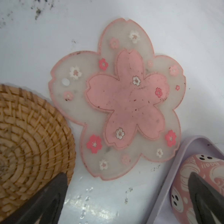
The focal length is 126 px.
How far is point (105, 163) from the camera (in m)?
0.125
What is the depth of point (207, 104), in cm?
19.2
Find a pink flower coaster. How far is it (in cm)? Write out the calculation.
Location: (118, 100)
Endpoints: (98, 46), (155, 161)
Apparent span = √((155 − 98)² + (161 − 46)²) = 128 px
True span ≈ 13.5 cm
Depth = focal length × true span ÷ apparent span = 126 × 13.5 ÷ 128 = 13.3 cm
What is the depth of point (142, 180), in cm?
14.2
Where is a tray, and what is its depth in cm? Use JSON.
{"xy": [166, 185], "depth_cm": 14.3}
